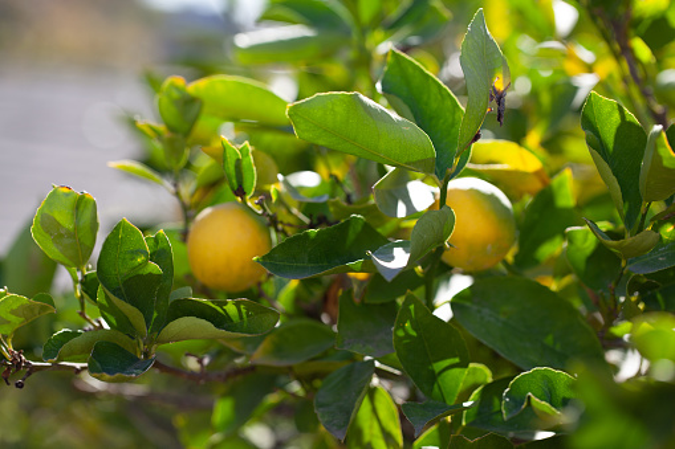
The green leaf located at (525, 323): how wide? Answer in a sentence.
=> To grasp the green leaf located at (525, 323), the gripper must open about 5.2 centimeters.
How far away from the viewer does the green leaf located at (525, 323) sit? Answer in a sentence.
=> Relative to the camera, the green leaf located at (525, 323) sits at a depth of 61.8 centimeters.
Check which is bigger: the ripe lemon located at (479, 224) or the green leaf located at (525, 323). Answer in a sentence.
=> Taking the ripe lemon located at (479, 224) and the green leaf located at (525, 323) at their real sizes, the bigger is the green leaf.
How far back from the lens is the light green leaf located at (362, 130)? Answer in a sentence.
=> The camera depth at the light green leaf located at (362, 130) is 55.3 centimeters.
How far off is the light green leaf located at (362, 130) from the ripe lemon located at (479, 224)? Answer in a sentence.
=> The straight-line distance between the ripe lemon located at (479, 224) and the light green leaf located at (362, 130) is 12.1 centimeters.
